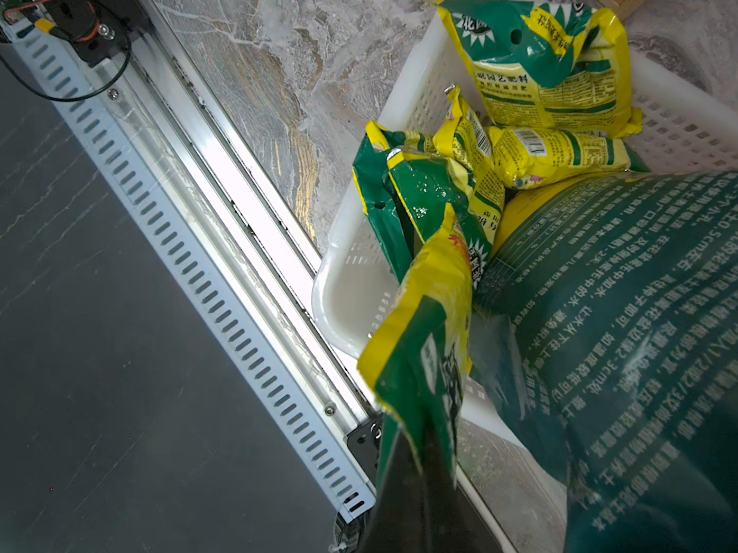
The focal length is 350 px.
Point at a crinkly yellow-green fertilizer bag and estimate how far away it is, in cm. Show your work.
Position in the image: (547, 55)
Edges: (535, 127), (542, 3)
Size in pixels = √((542 - 535)² + (127 - 3)²) = 124 px
Real size ≈ 8.2 cm
Depth = focal length × real size / size in pixels = 350 × 8.2 / 124 = 23.1 cm
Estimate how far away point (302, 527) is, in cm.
37.5
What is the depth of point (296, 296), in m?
0.363
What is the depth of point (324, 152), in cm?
35.0
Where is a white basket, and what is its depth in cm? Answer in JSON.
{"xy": [695, 137], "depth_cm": 27.4}
